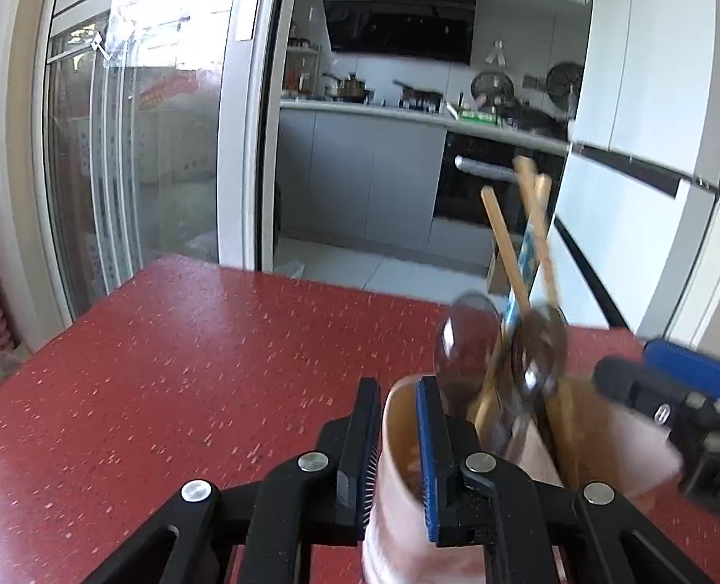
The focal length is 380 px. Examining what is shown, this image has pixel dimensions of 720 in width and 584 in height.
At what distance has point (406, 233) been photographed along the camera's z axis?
1932 mm

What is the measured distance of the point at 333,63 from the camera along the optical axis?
2.091m

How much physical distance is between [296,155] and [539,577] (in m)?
2.055

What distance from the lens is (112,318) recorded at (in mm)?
398

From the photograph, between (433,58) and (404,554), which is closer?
(404,554)

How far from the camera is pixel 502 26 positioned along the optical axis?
1700 mm

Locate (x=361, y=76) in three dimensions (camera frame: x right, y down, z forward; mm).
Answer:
(-21, -1319, 2073)

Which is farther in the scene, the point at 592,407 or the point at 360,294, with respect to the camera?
the point at 360,294

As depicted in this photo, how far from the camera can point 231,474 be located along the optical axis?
0.247 m

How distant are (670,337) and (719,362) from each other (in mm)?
382

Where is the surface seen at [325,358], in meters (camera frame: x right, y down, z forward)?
(-0.036, 0.067, 0.384)

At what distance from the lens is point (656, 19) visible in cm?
43.2

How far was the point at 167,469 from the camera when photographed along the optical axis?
9.43 inches

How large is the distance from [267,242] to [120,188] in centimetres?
33.5

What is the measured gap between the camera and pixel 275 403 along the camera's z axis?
320 mm

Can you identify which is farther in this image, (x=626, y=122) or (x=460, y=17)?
(x=460, y=17)

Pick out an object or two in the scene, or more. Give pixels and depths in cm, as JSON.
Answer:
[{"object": "speckled red worktop", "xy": [161, 375], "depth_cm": 32.8}]

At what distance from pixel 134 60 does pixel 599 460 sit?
0.768 meters
